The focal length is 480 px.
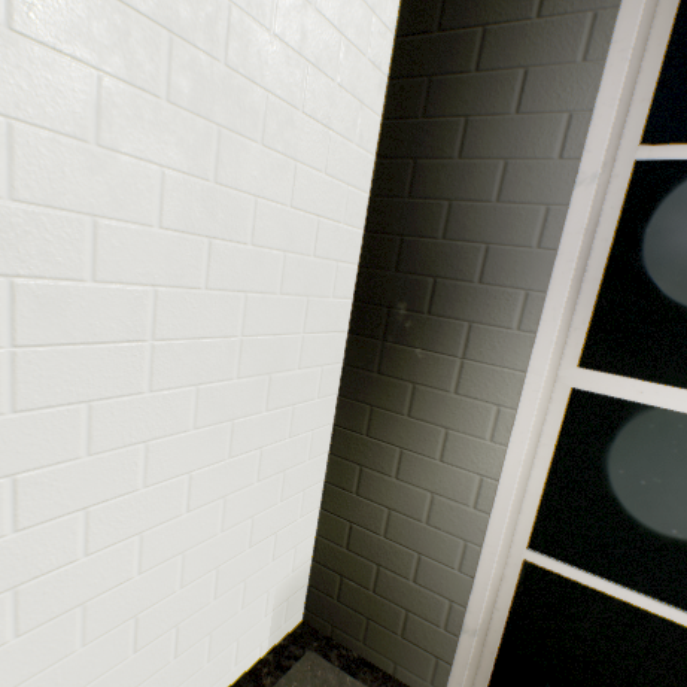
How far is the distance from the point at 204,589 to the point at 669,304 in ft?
7.21

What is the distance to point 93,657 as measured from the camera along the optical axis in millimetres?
1454

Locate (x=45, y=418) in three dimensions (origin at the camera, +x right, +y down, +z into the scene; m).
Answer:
(-0.78, 0.20, 1.20)

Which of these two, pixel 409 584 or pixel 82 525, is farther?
pixel 409 584

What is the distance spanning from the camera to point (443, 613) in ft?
7.41

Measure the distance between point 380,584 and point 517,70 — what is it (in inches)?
95.8

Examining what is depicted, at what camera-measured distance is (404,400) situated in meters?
2.33

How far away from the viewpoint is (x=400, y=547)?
2367 mm

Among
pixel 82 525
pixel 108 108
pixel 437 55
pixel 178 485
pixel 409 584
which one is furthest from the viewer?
pixel 409 584

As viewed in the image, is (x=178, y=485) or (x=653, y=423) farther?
(x=653, y=423)

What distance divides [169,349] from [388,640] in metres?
1.98

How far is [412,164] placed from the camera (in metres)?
2.28

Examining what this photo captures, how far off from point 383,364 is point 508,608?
1349 millimetres

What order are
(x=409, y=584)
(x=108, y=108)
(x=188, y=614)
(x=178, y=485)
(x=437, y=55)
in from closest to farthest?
1. (x=108, y=108)
2. (x=178, y=485)
3. (x=188, y=614)
4. (x=437, y=55)
5. (x=409, y=584)

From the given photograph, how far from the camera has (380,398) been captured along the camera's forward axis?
2394 mm

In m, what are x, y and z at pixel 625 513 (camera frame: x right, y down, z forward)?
(1.20, 0.73, 2.03)

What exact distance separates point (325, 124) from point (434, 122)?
20.7 inches

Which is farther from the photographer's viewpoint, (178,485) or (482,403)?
(482,403)

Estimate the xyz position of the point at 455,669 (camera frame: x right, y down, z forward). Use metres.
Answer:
(0.54, 1.60, 2.21)

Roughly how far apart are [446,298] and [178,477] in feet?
4.51

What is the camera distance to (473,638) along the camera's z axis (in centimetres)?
216

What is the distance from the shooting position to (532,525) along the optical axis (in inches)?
87.5

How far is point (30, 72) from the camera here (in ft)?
3.49
